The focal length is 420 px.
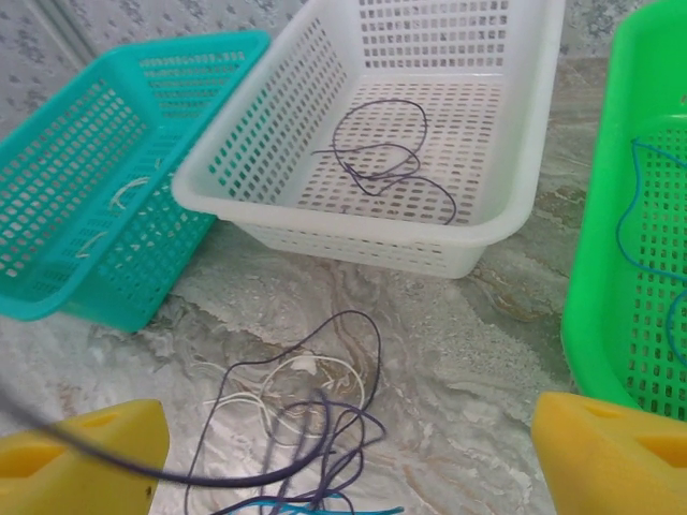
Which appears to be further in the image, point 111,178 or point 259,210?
point 111,178

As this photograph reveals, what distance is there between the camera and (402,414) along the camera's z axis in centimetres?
28.7

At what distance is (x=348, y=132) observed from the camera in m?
0.473

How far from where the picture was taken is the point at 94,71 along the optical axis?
508 mm

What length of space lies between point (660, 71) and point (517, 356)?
0.275 meters

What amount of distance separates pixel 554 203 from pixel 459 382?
0.181 metres

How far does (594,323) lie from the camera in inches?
7.78

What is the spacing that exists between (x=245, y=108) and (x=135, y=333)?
229 millimetres

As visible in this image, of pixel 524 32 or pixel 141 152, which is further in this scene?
pixel 141 152

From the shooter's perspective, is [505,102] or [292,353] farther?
[505,102]

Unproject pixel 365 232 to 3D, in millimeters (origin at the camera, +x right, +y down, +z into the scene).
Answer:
(12, -15, 252)

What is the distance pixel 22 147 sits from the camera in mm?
450

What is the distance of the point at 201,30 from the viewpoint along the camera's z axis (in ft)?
2.044

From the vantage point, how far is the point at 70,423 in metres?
0.079

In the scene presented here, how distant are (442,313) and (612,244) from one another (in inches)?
5.19

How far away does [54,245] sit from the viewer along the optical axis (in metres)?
0.478

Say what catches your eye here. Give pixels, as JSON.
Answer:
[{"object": "purple wire", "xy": [386, 161]}]

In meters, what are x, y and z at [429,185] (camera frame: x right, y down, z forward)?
(0.080, -0.069, 0.397)
